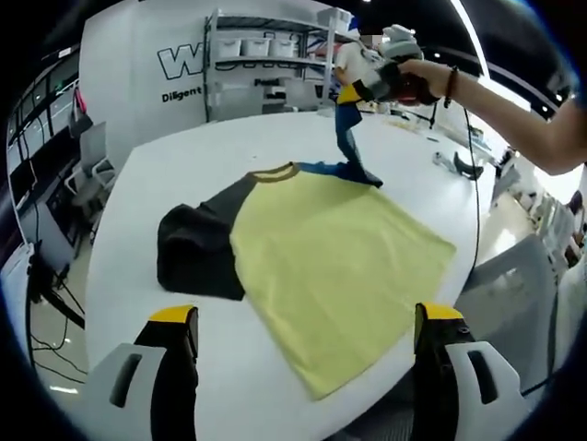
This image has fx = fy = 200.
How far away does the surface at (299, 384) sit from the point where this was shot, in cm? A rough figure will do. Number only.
15
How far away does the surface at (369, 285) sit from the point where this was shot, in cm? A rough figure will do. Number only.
25
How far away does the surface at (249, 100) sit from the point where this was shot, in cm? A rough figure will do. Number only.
169
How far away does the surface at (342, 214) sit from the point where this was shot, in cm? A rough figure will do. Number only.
36
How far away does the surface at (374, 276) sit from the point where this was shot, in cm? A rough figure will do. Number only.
26
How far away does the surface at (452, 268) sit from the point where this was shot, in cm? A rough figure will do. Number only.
27
